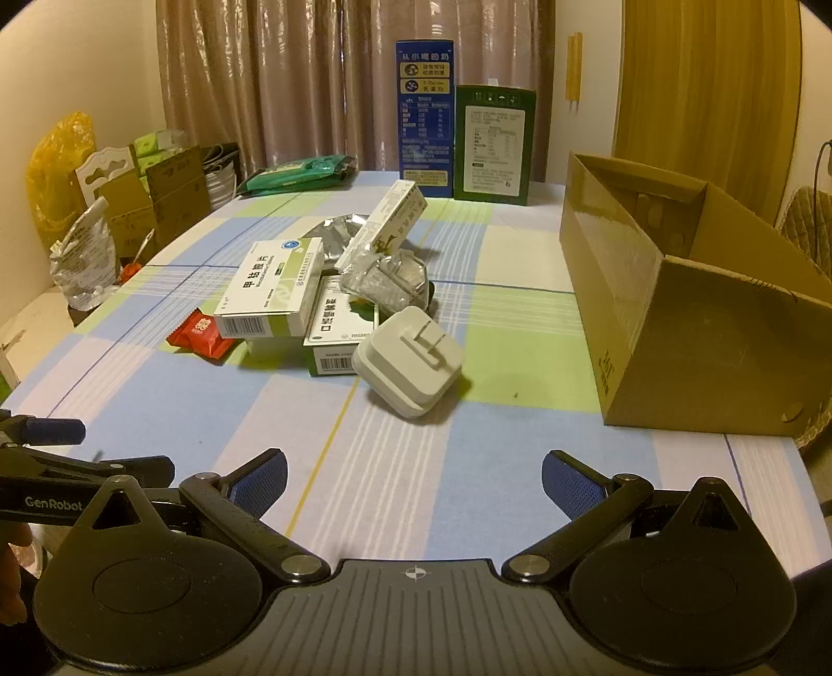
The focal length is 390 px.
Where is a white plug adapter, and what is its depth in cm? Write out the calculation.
Position in the image: (411, 362)
Endpoints: (376, 327), (443, 394)
Apparent span = sqrt((443 - 376)**2 + (394 - 327)**2) = 95 px
Real span ~ 6.1 cm
Depth = focal length * real span / apparent span = 390 * 6.1 / 95 = 25.0 cm
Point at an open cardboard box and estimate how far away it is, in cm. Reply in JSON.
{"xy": [692, 333], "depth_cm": 18.9}
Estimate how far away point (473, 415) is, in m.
0.266
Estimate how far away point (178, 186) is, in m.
1.083
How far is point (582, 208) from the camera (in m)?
0.349
